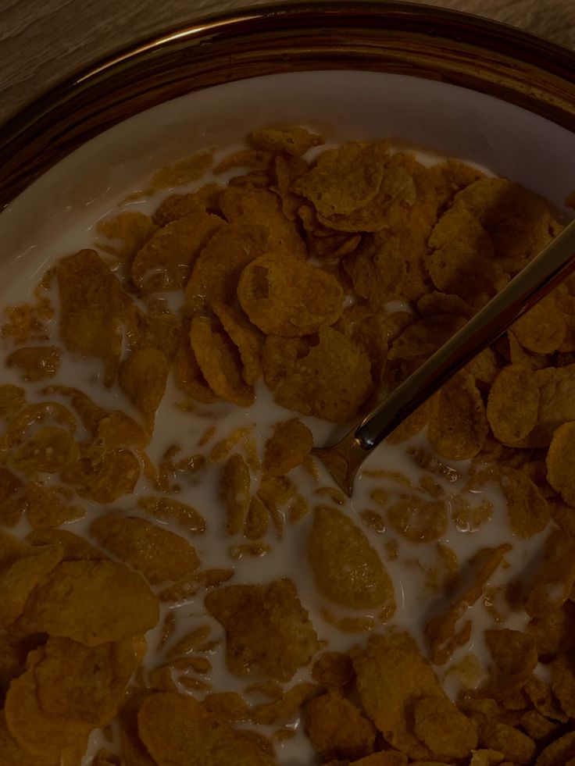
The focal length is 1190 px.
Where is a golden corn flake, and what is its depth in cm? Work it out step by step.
Position in the image: (91, 603)
Endpoints: (26, 605), (157, 600)
Size in pixels = √((157 - 26)² + (605 - 600)²) = 131 px
True size ≈ 2.8 cm
Depth = focal length × true size / size in pixels = 1190 × 2.8 / 131 = 25.4 cm
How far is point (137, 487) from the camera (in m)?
0.269
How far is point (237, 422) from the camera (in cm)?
27.1
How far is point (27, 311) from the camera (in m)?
0.276
